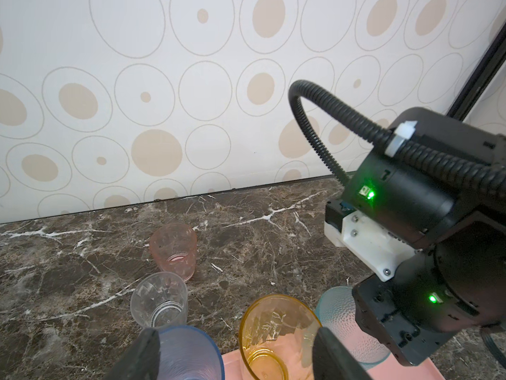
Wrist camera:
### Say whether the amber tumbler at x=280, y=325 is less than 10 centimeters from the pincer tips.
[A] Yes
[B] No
B

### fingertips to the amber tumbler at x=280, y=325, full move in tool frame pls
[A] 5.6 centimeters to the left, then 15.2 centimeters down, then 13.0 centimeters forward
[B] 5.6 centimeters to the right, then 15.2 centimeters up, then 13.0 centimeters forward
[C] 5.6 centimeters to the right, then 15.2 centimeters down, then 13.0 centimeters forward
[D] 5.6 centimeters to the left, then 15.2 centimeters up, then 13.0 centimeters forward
C

